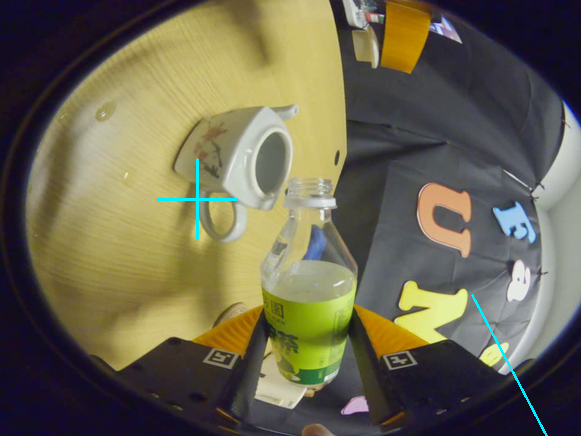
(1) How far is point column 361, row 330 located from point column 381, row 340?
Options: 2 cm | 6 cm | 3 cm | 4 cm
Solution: 2 cm
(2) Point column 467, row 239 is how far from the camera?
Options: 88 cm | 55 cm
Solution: 55 cm
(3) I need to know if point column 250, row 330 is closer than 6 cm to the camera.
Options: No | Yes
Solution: No
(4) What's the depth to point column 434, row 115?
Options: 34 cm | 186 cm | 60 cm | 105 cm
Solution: 60 cm
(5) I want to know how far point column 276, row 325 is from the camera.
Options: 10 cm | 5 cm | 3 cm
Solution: 10 cm
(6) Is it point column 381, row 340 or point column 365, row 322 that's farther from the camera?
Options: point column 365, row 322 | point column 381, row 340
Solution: point column 365, row 322
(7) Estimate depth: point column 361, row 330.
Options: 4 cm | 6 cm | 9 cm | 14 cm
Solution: 9 cm
